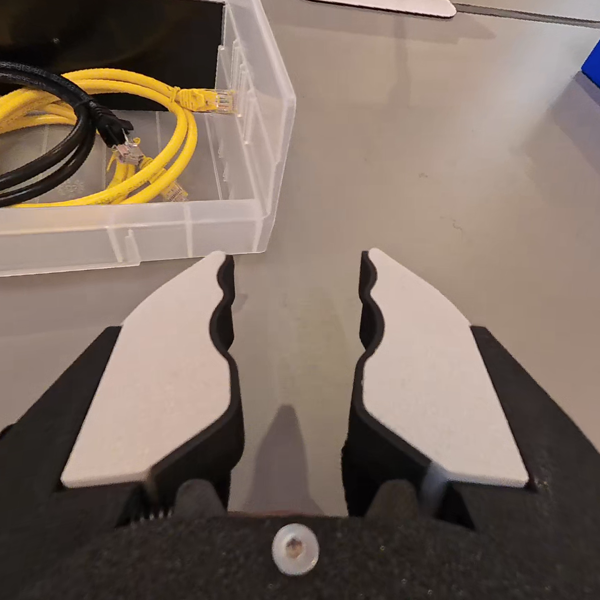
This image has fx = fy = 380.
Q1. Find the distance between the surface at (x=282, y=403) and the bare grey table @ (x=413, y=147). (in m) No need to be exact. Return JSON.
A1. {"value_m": 0.24}

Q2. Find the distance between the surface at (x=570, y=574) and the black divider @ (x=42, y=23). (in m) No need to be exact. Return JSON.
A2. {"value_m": 0.31}

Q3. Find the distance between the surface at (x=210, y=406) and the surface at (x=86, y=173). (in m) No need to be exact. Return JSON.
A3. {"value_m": 0.22}

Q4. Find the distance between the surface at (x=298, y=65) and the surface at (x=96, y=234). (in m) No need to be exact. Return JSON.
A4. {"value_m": 0.28}

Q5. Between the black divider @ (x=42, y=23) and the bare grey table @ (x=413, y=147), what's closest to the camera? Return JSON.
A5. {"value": "black divider"}

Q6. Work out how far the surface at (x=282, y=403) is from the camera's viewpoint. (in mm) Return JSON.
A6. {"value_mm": 188}

